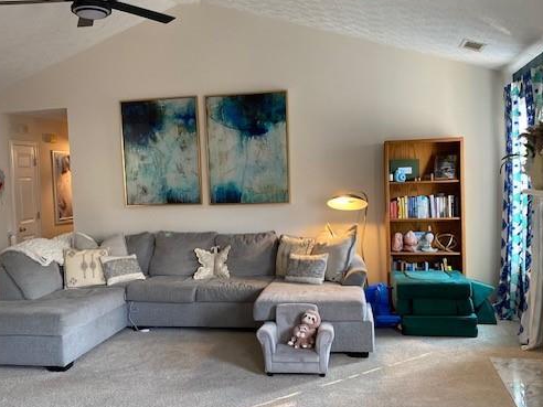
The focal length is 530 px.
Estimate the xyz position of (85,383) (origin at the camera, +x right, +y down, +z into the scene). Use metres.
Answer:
(-1.36, 1.31, 3.80)

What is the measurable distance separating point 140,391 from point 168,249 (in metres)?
2.17

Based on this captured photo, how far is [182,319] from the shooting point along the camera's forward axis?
5.04 m

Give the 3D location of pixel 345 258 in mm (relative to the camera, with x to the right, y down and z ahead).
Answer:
(699, 520, 5004)

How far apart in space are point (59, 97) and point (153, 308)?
2.89 m

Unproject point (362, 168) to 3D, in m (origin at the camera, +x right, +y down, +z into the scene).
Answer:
(0.96, -0.37, 5.68)

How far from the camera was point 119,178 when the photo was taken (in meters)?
6.19

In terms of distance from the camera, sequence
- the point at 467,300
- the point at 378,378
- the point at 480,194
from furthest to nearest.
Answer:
the point at 480,194
the point at 467,300
the point at 378,378

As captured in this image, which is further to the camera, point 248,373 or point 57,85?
point 57,85

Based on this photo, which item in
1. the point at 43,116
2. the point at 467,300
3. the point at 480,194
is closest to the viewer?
the point at 467,300

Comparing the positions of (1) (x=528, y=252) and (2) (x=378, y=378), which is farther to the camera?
(1) (x=528, y=252)

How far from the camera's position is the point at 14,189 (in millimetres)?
6496

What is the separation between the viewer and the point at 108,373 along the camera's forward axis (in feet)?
13.1

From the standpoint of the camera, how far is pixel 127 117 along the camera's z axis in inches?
240

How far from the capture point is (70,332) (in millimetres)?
4102

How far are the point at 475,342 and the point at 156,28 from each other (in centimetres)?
461

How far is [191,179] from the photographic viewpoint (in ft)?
19.7

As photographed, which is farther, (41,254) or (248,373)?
(41,254)

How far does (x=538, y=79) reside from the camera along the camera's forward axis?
14.4ft

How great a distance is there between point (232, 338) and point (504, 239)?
2810 millimetres

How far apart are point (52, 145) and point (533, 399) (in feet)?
21.7

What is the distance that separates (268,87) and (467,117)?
2.09 m

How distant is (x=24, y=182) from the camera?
673 cm
